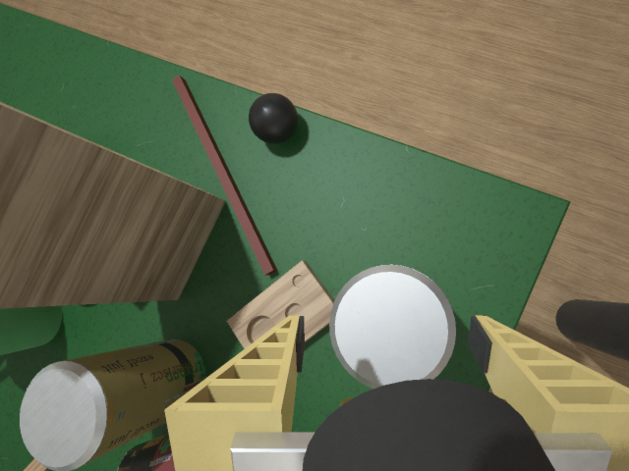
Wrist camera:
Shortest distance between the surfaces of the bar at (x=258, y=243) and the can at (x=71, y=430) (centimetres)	9.3 cm
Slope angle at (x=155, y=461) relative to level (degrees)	39°
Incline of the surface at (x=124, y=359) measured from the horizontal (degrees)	90°
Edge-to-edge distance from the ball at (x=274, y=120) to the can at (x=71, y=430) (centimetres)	19.2 cm
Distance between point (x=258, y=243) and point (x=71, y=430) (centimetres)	18.1 cm
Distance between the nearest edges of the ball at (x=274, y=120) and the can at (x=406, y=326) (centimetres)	14.4 cm
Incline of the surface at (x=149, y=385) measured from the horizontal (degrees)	90°
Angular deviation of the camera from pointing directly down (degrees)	18°
